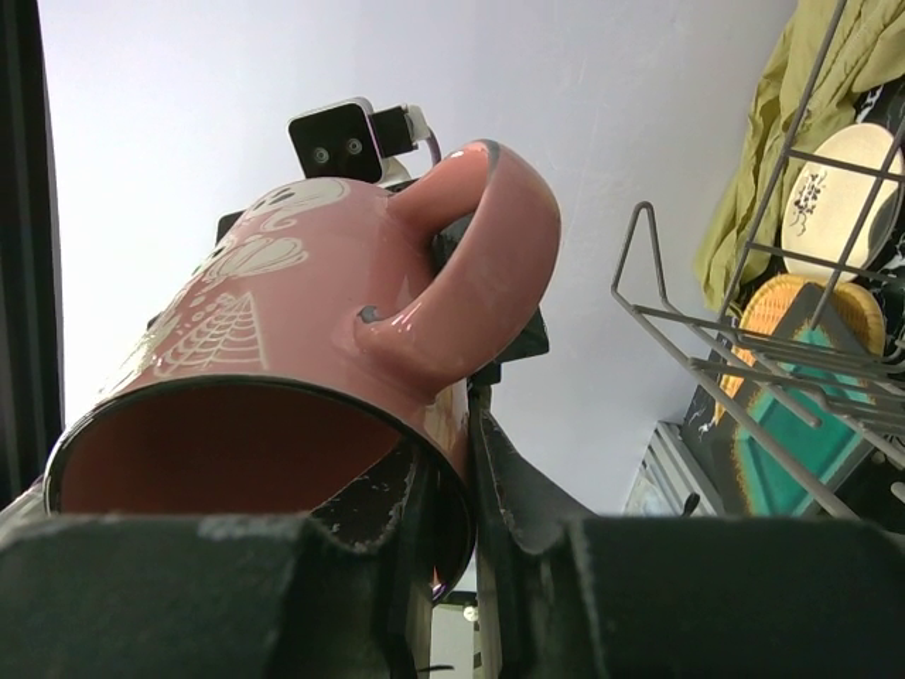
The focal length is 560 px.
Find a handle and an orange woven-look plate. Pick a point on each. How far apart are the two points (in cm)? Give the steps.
Handle: pixel (475, 307), depth ~ 10.0 cm
Orange woven-look plate: pixel (856, 304), depth ~ 45.2 cm
Offset across the image ~ 32.6 cm
Depth offset = 45.2 - 10.0 = 35.2 cm
Total distance = sqrt(offset across the image**2 + depth offset**2) = sqrt(32.6**2 + 35.2**2) = 48.0 cm
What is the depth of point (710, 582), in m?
0.031
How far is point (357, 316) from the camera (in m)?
0.110
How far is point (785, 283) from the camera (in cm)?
55.6
